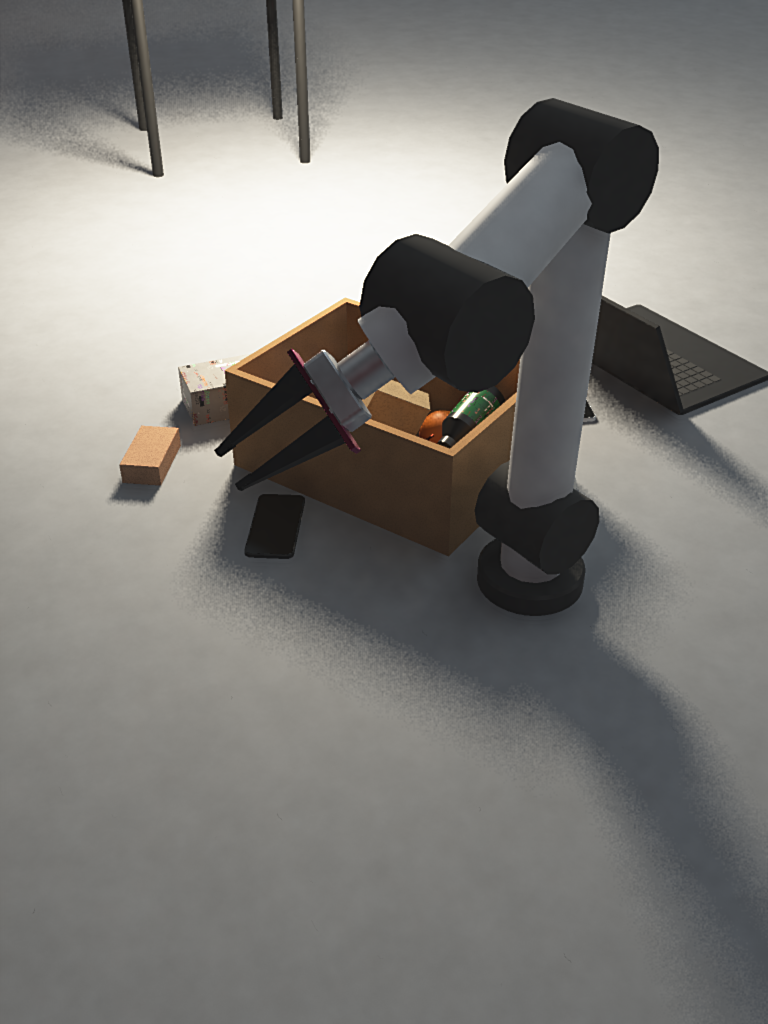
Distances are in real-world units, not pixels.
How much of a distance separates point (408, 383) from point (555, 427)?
14.05 inches

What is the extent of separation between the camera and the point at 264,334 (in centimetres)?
207.1

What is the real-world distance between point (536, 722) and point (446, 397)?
0.660 metres

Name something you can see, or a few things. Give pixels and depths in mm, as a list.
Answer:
- phone (275, 526): 1578 mm

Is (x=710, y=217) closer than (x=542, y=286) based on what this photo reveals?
No

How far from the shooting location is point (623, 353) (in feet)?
6.035

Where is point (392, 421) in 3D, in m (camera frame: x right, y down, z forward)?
(0.013, -0.138, 1.662)

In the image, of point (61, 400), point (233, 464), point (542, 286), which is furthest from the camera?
point (61, 400)

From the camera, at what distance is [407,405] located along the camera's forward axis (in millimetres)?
1645

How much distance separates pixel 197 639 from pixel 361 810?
0.344 m

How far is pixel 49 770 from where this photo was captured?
123.0 centimetres

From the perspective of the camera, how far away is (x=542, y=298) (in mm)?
1210

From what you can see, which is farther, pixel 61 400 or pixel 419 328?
pixel 61 400

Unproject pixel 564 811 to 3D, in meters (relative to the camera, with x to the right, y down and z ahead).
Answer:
(0.196, 0.325, 1.184)

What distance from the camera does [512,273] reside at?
100.2 cm

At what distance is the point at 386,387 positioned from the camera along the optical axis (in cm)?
164.3

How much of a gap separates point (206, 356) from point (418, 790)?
1058 millimetres

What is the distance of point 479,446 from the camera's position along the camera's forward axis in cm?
149.3
